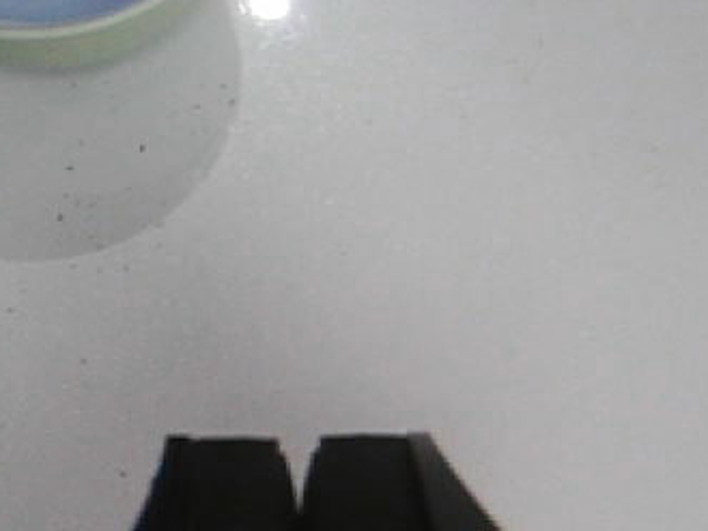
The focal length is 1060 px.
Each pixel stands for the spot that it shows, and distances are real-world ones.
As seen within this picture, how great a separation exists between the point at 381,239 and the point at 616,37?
11.8 centimetres

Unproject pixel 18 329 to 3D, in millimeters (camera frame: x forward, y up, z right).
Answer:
(324, -20, -104)

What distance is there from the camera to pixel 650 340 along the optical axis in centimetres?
34.9

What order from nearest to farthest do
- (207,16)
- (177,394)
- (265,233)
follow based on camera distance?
(177,394) < (265,233) < (207,16)

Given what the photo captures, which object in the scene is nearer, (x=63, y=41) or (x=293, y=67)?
(x=63, y=41)

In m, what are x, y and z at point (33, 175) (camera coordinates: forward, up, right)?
(0.342, 0.030, -0.105)

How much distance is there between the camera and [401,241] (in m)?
0.35

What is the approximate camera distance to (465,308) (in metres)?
0.34

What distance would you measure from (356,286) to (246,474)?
239mm

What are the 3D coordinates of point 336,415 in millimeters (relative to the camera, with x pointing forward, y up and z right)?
(328, -46, -5)

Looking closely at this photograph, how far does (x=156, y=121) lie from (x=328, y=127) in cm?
5.9

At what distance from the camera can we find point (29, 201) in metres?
0.34

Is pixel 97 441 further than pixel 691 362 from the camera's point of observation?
No

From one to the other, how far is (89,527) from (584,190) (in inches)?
7.62

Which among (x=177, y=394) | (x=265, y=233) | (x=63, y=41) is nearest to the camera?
(x=63, y=41)

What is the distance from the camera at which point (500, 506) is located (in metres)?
0.33

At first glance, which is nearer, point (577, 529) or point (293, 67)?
point (577, 529)

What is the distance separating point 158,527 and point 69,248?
0.25 m

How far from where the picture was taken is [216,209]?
34.6 cm

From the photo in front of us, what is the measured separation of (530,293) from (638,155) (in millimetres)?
65

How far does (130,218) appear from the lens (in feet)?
1.12

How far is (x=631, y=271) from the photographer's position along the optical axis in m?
0.36

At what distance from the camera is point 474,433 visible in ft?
1.09
